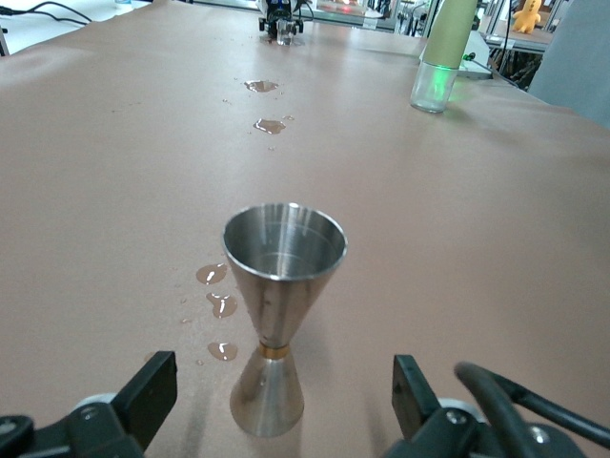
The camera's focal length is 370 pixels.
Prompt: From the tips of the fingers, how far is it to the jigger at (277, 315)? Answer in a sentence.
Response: The gap between the jaw tips and the jigger at (277, 315) is about 38 millimetres.

